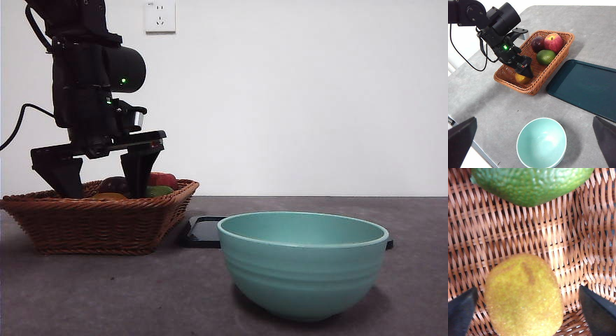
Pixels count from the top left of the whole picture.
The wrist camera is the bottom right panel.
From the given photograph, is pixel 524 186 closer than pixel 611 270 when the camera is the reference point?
Yes

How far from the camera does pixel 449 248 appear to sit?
0.444ft

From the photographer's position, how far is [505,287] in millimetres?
103

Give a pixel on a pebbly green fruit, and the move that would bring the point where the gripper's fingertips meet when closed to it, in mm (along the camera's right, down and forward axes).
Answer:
(531, 183), offset (1, -69, -32)

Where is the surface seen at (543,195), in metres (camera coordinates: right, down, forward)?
(0.007, -0.035, 0.098)

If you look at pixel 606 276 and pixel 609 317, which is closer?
pixel 609 317

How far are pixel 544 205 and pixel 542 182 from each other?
48mm

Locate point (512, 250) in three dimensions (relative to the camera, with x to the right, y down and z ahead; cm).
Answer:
(-1.8, -0.2, 14.4)

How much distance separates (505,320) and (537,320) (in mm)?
21

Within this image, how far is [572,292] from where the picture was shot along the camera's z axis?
0.524ft

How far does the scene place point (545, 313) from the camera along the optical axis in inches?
4.14

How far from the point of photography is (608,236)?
0.399 feet

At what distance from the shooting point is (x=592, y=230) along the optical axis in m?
0.133

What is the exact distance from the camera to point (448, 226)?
131 millimetres

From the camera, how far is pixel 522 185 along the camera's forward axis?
92 mm

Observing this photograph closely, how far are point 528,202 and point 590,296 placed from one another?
0.238 ft

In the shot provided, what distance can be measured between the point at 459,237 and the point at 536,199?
2.99 inches

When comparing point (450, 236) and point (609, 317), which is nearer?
point (609, 317)

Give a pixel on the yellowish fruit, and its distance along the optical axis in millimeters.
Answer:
(523,296), 103 millimeters
